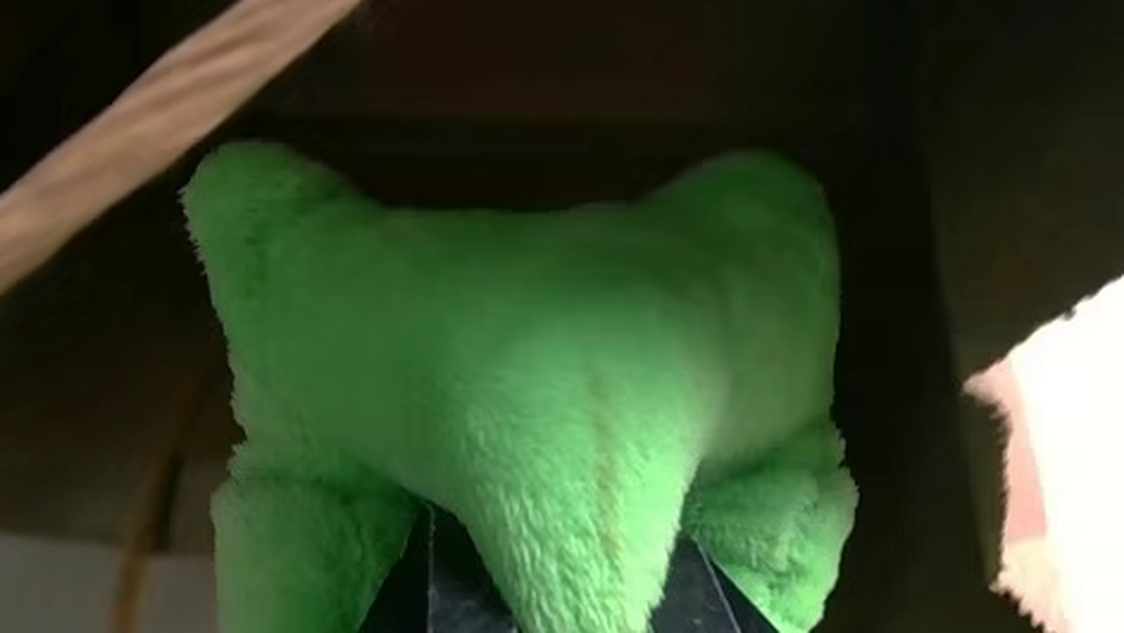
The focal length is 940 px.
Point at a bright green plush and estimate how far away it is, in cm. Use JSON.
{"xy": [594, 379], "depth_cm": 7.2}
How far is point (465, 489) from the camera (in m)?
0.070
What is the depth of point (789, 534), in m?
0.094
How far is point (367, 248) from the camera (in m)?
0.086
